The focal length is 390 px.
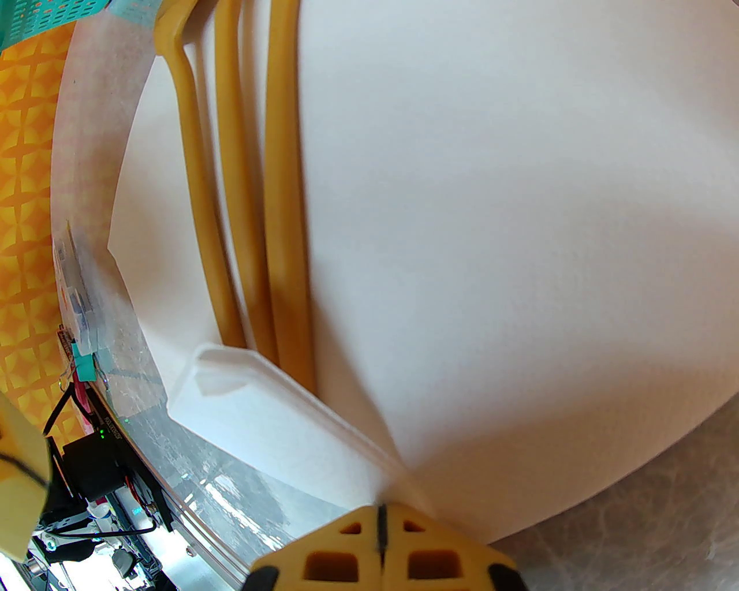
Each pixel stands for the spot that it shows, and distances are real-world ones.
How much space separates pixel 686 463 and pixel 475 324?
0.161 feet

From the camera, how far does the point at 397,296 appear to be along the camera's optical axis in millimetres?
74

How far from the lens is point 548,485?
64 millimetres

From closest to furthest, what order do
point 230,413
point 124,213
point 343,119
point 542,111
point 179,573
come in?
1. point 542,111
2. point 343,119
3. point 230,413
4. point 124,213
5. point 179,573

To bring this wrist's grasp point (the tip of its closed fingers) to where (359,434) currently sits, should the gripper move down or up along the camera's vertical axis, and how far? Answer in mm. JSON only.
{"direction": "up", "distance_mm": 21}

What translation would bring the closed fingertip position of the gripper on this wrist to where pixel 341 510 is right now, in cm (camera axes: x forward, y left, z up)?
(1.3, 1.2, -0.7)

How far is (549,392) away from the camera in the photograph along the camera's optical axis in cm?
6.1

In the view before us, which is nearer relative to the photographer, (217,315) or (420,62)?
(420,62)

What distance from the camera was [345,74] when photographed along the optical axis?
0.07 metres

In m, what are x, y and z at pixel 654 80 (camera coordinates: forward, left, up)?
(0.037, -0.042, 0.036)

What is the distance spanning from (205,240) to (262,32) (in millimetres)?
61

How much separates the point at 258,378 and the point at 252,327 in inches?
0.66

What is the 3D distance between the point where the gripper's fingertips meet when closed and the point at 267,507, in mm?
67

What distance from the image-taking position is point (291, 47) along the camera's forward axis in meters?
0.07

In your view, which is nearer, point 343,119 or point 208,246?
point 343,119

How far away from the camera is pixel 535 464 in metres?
0.07

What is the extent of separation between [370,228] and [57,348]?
25.66 inches

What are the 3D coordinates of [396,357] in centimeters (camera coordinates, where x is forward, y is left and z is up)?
(7.8, -0.5, -0.8)

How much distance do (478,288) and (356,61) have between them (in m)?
0.05

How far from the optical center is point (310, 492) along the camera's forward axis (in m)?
0.10

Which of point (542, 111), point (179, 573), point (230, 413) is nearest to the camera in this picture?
point (542, 111)

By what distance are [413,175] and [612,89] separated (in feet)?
0.13

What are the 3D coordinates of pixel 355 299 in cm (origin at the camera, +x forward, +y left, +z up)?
(8.1, 0.4, 0.4)

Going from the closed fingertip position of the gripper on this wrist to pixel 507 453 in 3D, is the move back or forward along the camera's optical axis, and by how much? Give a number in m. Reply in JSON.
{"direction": "back", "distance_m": 0.021}

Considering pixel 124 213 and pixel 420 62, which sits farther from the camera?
pixel 124 213

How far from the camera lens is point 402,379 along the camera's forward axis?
0.08 metres

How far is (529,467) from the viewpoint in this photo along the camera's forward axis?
6.6 centimetres
